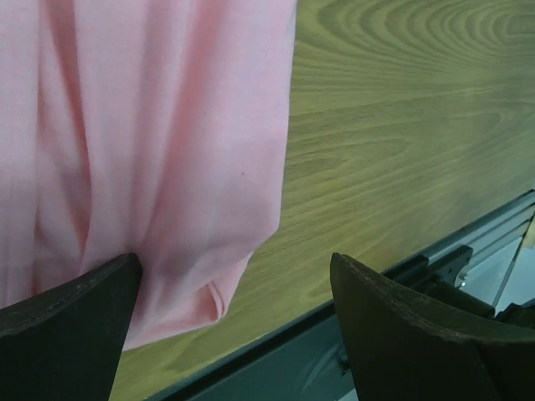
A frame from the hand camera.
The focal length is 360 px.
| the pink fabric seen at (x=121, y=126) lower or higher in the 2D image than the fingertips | Higher. |
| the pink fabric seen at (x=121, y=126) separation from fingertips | 0.068m. |
